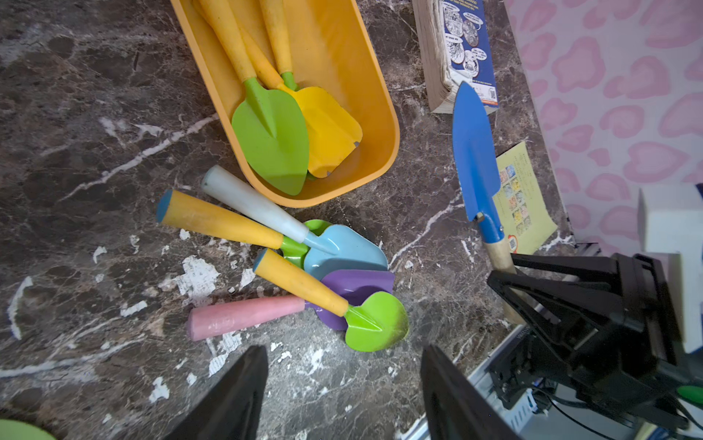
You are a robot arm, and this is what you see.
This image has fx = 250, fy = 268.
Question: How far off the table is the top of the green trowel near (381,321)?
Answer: 32 mm

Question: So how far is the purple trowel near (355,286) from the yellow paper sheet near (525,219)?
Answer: 365 mm

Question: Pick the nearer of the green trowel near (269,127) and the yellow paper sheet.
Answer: The green trowel

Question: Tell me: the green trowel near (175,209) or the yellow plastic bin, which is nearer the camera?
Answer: The green trowel

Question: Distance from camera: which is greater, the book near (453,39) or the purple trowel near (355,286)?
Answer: The book

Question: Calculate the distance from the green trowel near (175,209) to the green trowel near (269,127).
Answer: 119 mm

